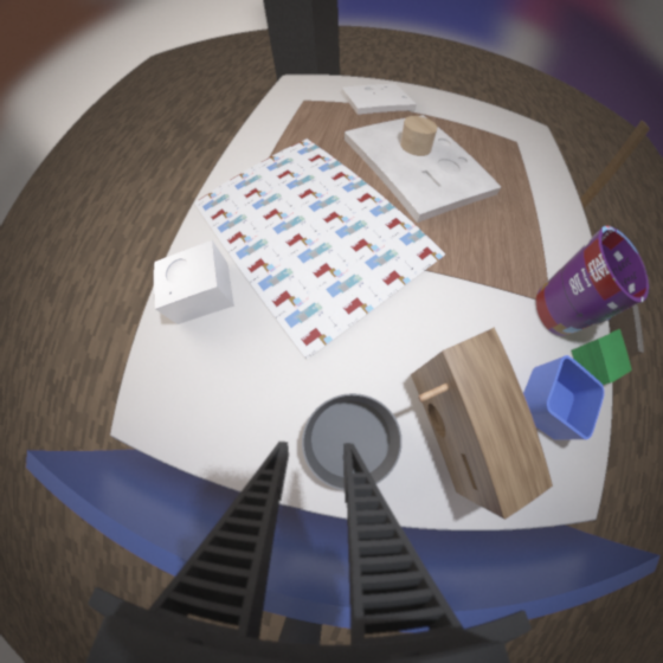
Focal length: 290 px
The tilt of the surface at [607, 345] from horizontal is 1 deg.
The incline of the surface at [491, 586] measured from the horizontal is 90 deg.
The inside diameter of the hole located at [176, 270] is 3 cm.
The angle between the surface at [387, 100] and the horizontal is 2 deg.
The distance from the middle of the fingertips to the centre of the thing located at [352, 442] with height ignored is 2 cm.
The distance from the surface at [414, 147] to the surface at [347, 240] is 19 cm.
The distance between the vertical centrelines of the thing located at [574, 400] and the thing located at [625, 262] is 12 cm.
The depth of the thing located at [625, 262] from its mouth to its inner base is 13 cm.
